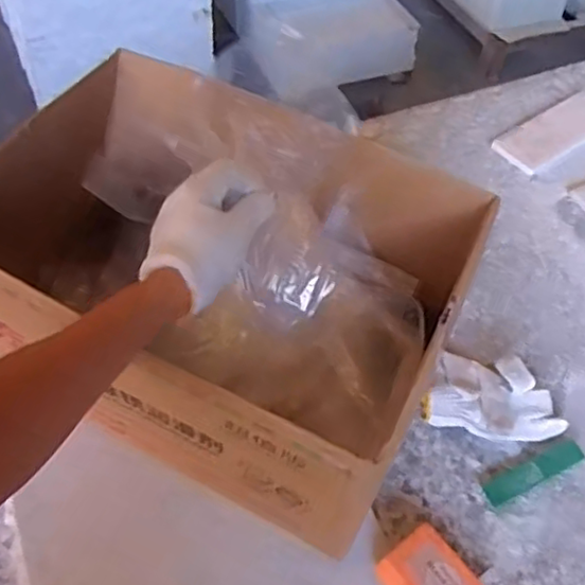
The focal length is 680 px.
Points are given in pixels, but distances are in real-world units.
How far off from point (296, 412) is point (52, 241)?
0.322 metres

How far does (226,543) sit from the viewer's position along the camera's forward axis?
60.3 centimetres

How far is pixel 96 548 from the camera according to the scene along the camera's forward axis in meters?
0.607

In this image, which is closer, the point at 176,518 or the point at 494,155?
the point at 176,518

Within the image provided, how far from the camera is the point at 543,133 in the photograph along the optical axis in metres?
1.021

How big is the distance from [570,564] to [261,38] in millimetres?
1899

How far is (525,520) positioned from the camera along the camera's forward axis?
0.665 m

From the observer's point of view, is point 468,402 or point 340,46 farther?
point 340,46

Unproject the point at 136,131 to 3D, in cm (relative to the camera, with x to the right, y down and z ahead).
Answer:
(-13.6, -13.9, 58.5)

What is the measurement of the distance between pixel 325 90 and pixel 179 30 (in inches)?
21.33

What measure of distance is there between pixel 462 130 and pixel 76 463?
0.712 metres

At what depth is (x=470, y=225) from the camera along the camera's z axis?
618 millimetres

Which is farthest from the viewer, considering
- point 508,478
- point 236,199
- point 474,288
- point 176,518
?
point 474,288

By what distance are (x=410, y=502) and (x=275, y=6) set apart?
1.898 m

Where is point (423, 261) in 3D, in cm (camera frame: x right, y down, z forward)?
(12.4, -3.0, 64.8)

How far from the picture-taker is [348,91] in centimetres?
213.5

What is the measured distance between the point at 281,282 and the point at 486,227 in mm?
188

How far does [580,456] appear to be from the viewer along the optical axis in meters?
0.708

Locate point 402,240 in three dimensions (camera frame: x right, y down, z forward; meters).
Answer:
(0.105, -0.050, 0.652)

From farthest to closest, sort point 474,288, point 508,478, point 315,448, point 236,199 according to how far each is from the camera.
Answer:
1. point 474,288
2. point 508,478
3. point 236,199
4. point 315,448

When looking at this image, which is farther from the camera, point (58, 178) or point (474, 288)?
point (474, 288)

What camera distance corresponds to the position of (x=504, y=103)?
42.17 inches

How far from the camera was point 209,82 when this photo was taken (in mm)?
654
